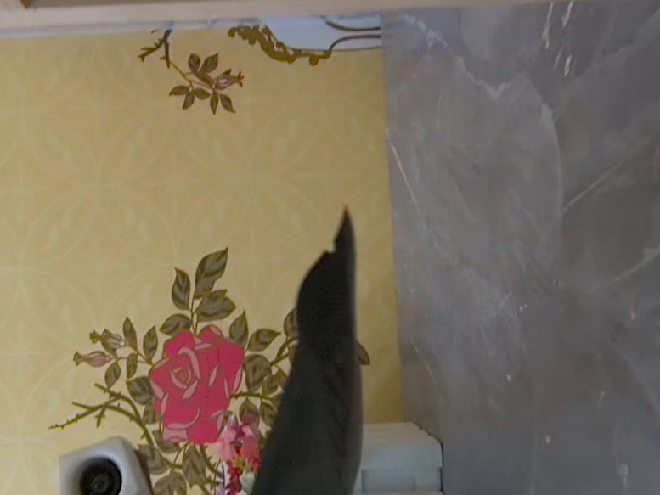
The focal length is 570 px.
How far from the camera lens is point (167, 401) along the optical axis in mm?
636

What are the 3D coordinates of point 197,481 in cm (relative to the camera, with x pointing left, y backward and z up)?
(15.2, -62.4, -25.1)

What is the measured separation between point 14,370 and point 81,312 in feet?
0.331

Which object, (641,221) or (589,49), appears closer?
(641,221)

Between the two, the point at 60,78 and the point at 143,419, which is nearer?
the point at 143,419

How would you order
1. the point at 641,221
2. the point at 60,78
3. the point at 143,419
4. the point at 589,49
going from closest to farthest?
the point at 641,221 < the point at 589,49 < the point at 143,419 < the point at 60,78

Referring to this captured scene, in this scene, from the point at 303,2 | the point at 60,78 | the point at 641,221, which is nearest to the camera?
the point at 303,2

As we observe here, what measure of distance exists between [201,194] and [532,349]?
46.5cm

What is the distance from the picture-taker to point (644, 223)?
0.738ft

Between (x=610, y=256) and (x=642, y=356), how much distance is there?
39mm

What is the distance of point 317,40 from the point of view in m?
0.732

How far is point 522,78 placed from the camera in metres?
0.322

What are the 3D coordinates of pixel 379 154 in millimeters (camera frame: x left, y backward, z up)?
(-54, -716, 102)

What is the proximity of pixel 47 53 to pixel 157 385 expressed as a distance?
409mm

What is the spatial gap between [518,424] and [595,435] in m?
0.076

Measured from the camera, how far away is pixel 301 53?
72.7 cm

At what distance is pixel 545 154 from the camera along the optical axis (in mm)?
298

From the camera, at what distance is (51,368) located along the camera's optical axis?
24.62 inches

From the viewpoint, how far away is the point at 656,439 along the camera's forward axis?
217 mm

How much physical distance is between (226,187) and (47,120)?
0.234m

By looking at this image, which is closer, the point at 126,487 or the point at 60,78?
the point at 126,487

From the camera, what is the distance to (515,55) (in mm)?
330

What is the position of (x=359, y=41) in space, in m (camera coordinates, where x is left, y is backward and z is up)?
(-0.031, -0.738, 0.234)
